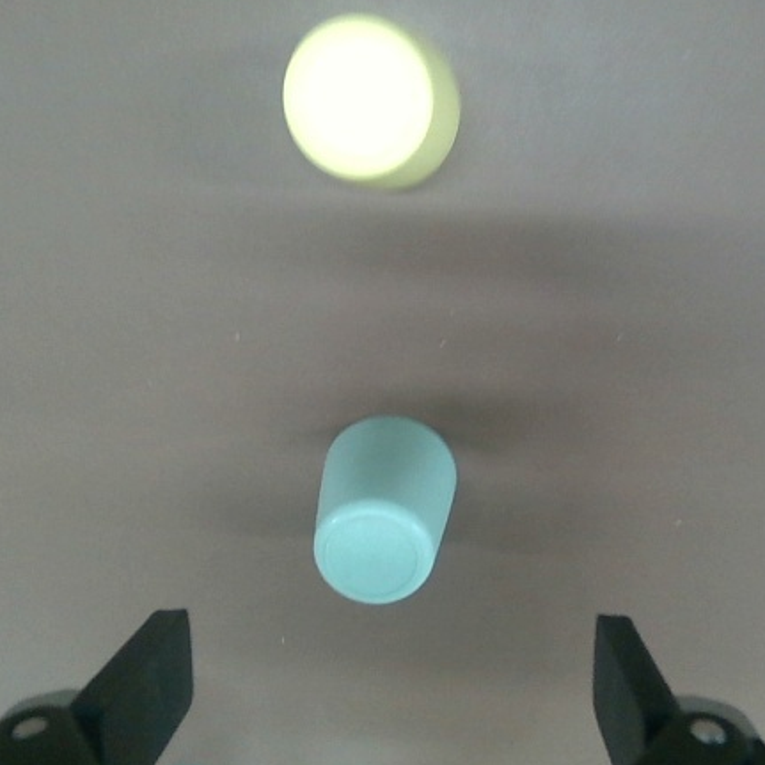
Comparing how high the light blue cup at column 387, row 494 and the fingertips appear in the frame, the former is higher.
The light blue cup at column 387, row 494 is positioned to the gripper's left.
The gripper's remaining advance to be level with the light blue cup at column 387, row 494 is 0.154 meters.
